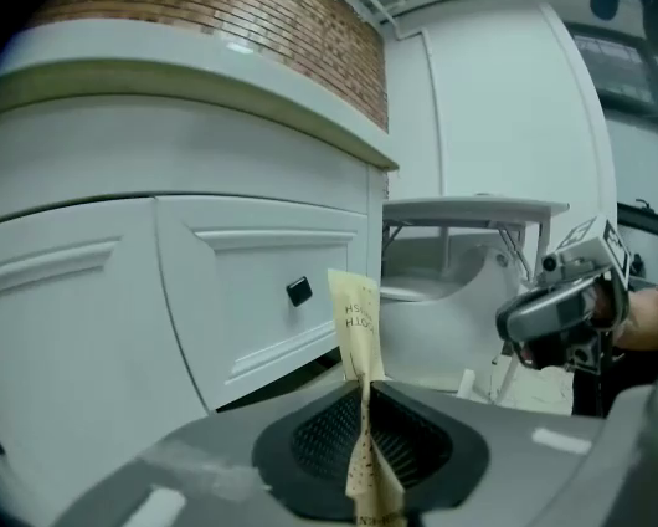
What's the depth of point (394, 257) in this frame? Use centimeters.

115.3 centimeters

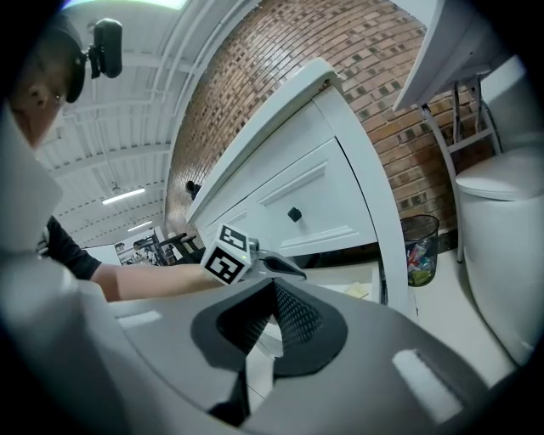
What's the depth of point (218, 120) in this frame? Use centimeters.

104.7 centimeters

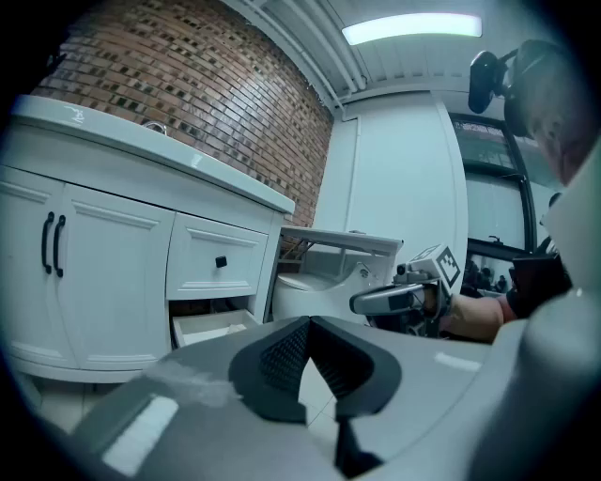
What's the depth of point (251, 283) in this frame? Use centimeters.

47.0 centimeters

